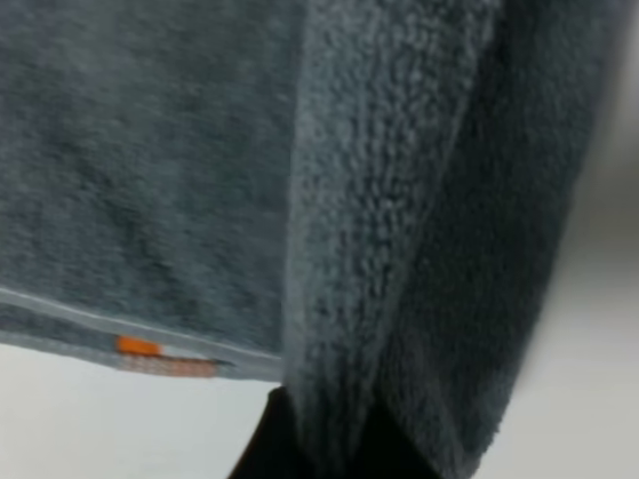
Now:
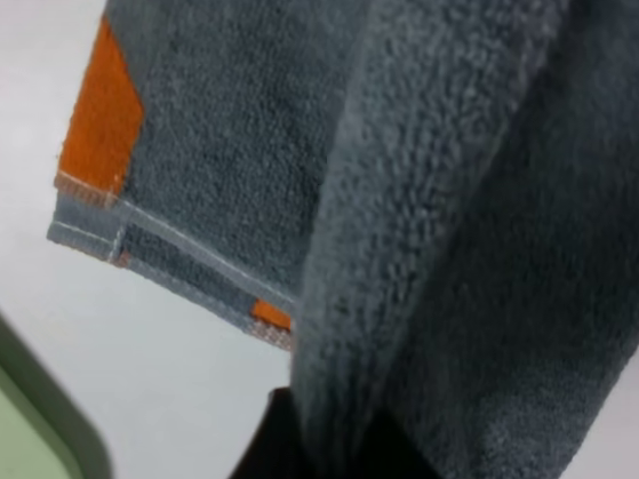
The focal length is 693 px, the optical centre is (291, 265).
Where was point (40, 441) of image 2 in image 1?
out of view
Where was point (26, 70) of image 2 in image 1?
out of view
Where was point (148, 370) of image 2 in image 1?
out of view
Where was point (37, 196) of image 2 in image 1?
out of view
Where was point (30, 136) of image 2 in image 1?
out of view
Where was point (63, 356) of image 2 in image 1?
out of view
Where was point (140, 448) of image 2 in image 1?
out of view
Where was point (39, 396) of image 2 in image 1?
out of view
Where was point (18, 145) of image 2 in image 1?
out of view
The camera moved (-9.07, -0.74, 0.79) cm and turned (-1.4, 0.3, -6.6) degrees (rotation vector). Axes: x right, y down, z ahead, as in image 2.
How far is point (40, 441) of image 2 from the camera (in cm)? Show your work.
Match in image 1: out of view, so can't triangulate
Depth ≈ 24.2 cm
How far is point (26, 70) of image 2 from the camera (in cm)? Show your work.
Match in image 1: out of view, so can't triangulate
Depth ≈ 20.7 cm
